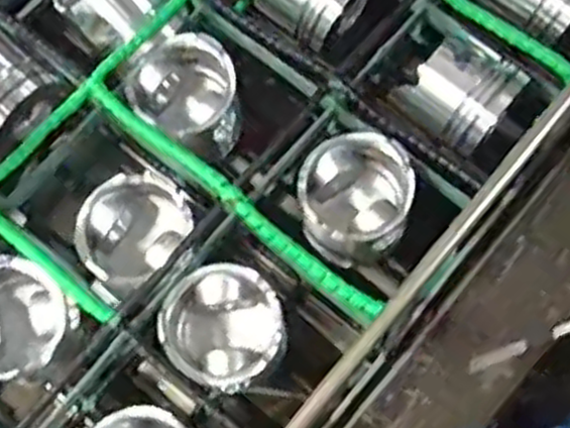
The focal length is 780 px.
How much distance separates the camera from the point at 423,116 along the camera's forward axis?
689 mm

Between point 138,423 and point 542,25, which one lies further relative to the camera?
point 542,25

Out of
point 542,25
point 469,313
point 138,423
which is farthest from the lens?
point 542,25

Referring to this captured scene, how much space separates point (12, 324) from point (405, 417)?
0.327 m

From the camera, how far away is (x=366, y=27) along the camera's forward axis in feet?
2.381

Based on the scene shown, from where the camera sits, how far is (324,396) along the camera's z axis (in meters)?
0.648

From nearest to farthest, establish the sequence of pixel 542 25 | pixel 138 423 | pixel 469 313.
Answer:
pixel 138 423
pixel 469 313
pixel 542 25

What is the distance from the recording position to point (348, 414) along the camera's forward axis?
63.5 centimetres

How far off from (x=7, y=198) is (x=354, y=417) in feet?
1.095

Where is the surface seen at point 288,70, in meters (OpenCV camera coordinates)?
(0.003, -0.130, 0.703)

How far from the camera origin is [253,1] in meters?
0.697

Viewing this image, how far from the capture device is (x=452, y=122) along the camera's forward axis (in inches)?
26.45

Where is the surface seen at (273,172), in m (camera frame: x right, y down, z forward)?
(-0.010, -0.039, 0.721)

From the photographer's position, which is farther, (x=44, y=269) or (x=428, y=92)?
(x=428, y=92)

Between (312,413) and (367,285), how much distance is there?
12.5cm

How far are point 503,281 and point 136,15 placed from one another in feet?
1.303

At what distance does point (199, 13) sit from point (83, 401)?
0.361 metres

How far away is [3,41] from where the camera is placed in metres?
0.689

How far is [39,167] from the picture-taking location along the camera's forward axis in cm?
65.8

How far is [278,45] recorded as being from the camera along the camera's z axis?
67.5 cm

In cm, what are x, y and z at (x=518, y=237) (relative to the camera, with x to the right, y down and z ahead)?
(20.1, 2.1, 67.5)

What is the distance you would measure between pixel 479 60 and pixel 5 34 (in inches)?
16.36
